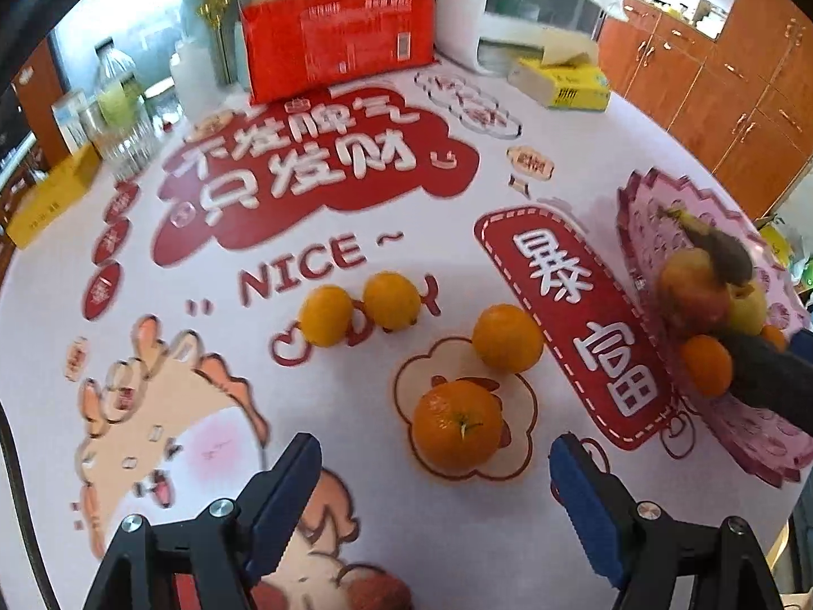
Input: Camera-relative depth: does the pink scalloped plastic tray seen at 653,241 move closer or farther to get to the orange seen at 456,422?
(a) closer
(b) farther
Output: a
Input: Image-space vertical direction needed to move the pink scalloped plastic tray seen at 653,241 onto the orange seen at 456,422: up or down?
(a) up
(b) down
Output: b
Input: On the image's horizontal axis, does the pink scalloped plastic tray seen at 653,241 fall left or right of the orange seen at 456,422?
(a) right
(b) left
Output: a
Input: Is the orange seen at 456,422 slimmer than 6 cm?
(a) Yes
(b) No
Output: a
